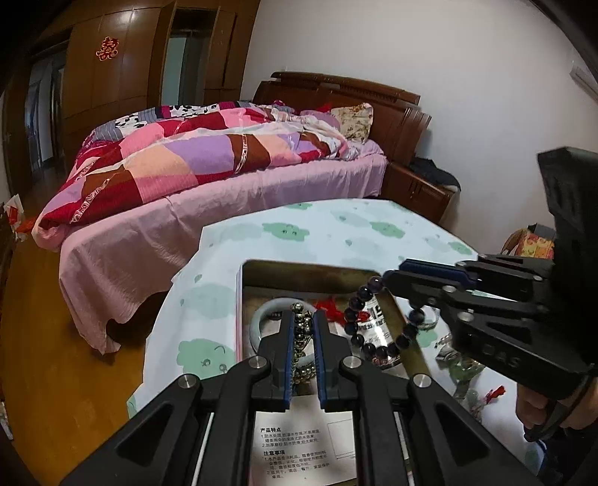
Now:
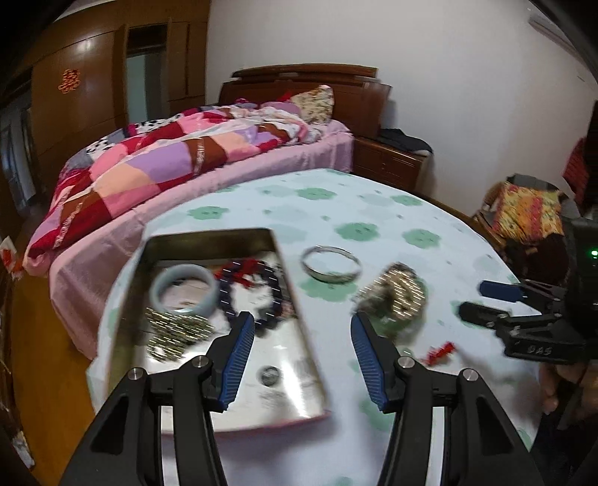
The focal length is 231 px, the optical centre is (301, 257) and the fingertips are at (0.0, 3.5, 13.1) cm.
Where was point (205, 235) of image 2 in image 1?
[311, 268]
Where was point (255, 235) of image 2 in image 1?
[360, 275]
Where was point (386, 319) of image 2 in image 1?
[467, 367]
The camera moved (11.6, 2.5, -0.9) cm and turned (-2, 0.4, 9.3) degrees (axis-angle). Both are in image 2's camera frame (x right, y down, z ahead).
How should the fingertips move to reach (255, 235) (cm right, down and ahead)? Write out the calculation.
Same point in image 1: (360, 275)
Lens distortion: small
Without the rotation = (360, 275) rotated by (2, -0.4, -9.3) degrees = (360, 257)
Disparity in x = 360 − 255 = 105 px
Pixels from centre = 360 − 301 = 59 px
Depth = (focal length × move right − pixels from centre × move ahead) ÷ disparity = (231 × 11.6 − 59 × (-0.9)) ÷ 105 = (2679.6 − (-53.1)) ÷ 105 = 2732.7 ÷ 105 = 26.0 cm
Right of the camera = (x − centre x) × depth ÷ focal length = (255 − 301) × 26.0 ÷ 231 = -5.2 cm
Down from the camera = (y − centre y) × depth ÷ focal length = (235 − 257) × 26.0 ÷ 231 = -2.5 cm
From the fingertips = (right, down, depth) − fingertips = (-5.2, -2.5, 26.0) − (0.0, 3.5, 13.1) = (-5.2, -6.0, 12.9) cm
Would closing now pinch that exact spot? no
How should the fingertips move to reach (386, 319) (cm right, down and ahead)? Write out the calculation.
Same point in image 1: (467, 367)
Lens distortion: too large to triangulate
Depth by eye ≈ 19.6 cm
Right of the camera ≈ 7.8 cm
Down from the camera ≈ 5.6 cm
From the fingertips = (right, down, depth) − fingertips = (7.8, 5.6, 19.6) − (0.0, 3.5, 13.1) = (7.8, 2.1, 6.5) cm
Would closing now pinch that exact spot? no
